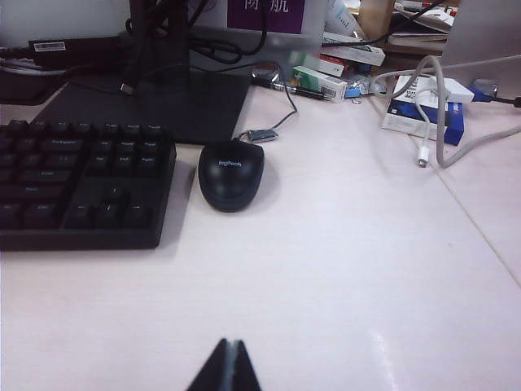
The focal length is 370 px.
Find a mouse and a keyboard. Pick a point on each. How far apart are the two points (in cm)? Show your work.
Mouse: at (231, 173), depth ≈ 32.6 cm
Keyboard: at (78, 183), depth ≈ 29.9 cm
Gap across the image ≈ 12.1 cm
Depth gap = 32.6 - 29.9 = 2.7 cm
Total distance = sqrt(gap across the image^2 + depth gap^2) = sqrt(12.1^2 + 2.7^2) = 12.4 cm
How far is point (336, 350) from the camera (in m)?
0.23
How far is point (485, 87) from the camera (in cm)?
62.3
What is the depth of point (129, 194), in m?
0.30
